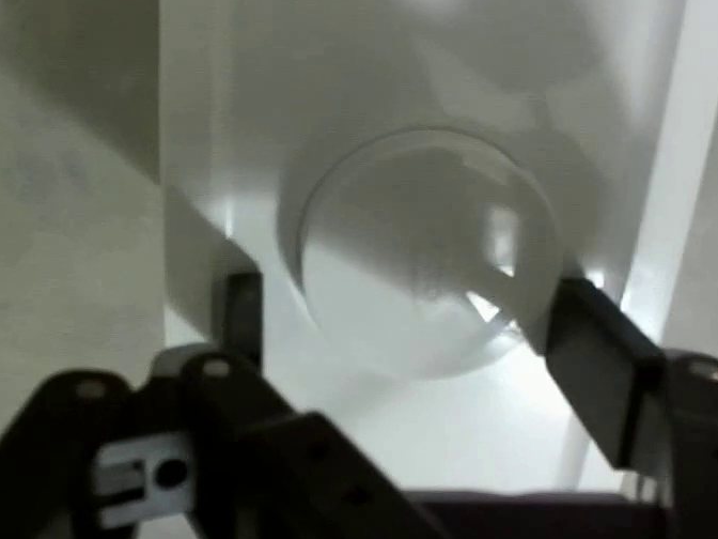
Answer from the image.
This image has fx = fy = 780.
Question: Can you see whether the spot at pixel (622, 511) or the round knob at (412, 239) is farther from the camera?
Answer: I think the round knob at (412, 239).

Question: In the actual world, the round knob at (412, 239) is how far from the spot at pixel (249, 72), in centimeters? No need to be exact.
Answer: Best guess: 5 cm.

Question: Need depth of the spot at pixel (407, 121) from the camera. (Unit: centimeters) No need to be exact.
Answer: I'd say 16 cm.

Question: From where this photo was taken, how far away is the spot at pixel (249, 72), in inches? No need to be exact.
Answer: The spot at pixel (249, 72) sits about 6 in away.

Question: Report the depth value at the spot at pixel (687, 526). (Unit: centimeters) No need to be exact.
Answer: The spot at pixel (687, 526) sits about 9 cm away.

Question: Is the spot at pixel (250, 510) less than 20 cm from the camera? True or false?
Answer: true

